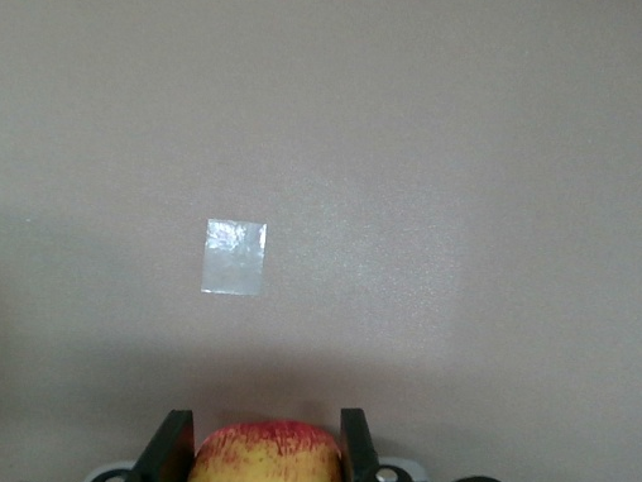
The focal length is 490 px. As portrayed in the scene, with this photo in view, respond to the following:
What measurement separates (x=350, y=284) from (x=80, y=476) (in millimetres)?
130

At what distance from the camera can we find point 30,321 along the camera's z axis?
189mm

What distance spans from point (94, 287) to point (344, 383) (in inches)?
4.24

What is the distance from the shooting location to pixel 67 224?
7.67 inches

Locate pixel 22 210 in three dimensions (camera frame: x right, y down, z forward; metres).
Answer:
(-0.123, -0.013, 0.195)

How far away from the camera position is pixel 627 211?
21.0 cm

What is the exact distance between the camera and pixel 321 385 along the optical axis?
0.194m

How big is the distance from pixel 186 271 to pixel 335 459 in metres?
0.096

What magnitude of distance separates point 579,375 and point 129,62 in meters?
0.226

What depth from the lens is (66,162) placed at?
0.198 m

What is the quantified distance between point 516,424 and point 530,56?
15.4 centimetres

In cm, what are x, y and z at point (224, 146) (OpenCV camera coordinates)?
(-4.0, -3.9, 20.3)

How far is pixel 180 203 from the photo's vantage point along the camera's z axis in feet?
0.652

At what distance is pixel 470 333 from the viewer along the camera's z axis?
199 millimetres

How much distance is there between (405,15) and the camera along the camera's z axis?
214 mm

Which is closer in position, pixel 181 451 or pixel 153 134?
pixel 181 451

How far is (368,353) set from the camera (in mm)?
196

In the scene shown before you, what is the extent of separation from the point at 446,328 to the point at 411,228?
0.043 meters

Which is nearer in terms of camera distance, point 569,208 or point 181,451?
point 181,451

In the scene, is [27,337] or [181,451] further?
[27,337]

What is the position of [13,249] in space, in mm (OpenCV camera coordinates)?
(-125, 4, 192)
